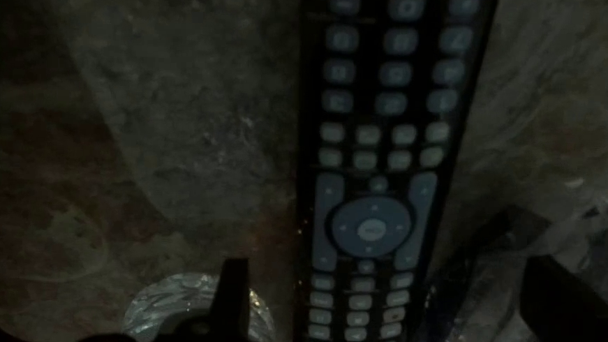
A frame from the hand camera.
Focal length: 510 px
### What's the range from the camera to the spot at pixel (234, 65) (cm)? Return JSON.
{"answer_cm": 15.7}

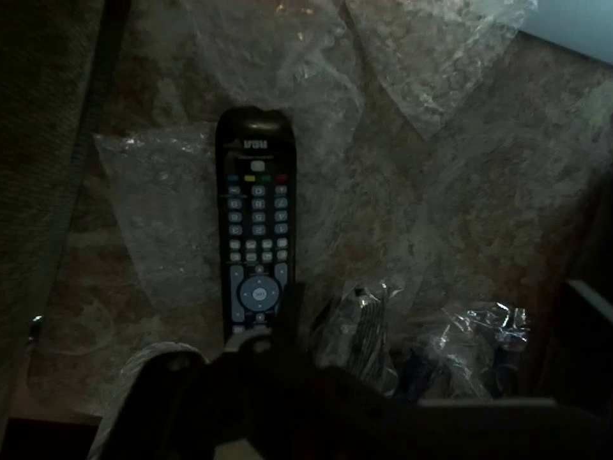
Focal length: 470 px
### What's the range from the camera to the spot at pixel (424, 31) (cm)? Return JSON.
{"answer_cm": 28.0}

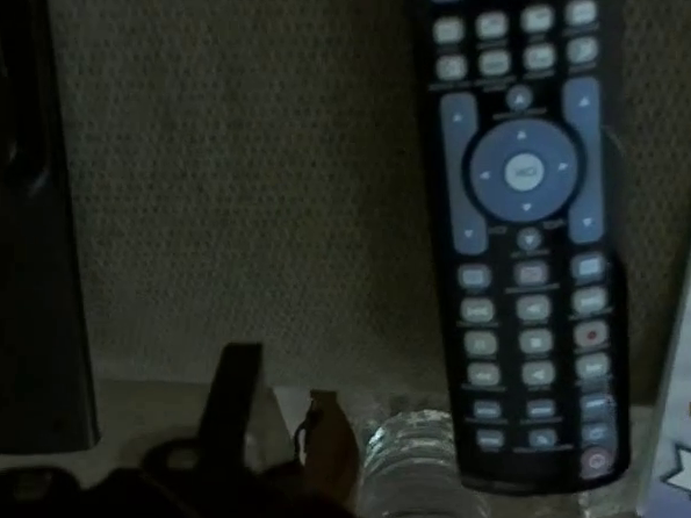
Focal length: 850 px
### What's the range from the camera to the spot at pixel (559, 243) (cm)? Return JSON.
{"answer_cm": 21.3}

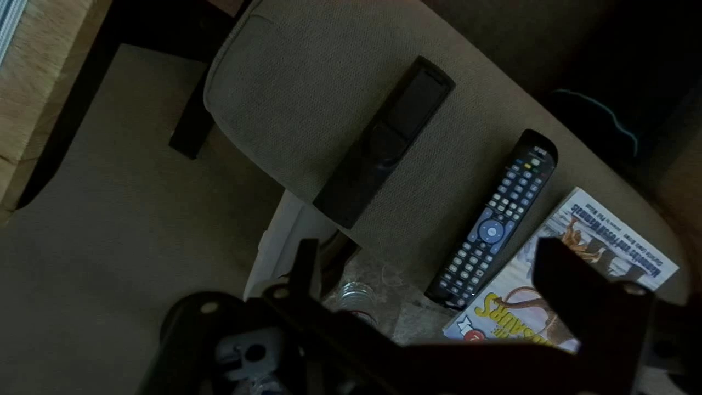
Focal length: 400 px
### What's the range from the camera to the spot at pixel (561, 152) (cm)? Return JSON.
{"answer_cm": 44.4}

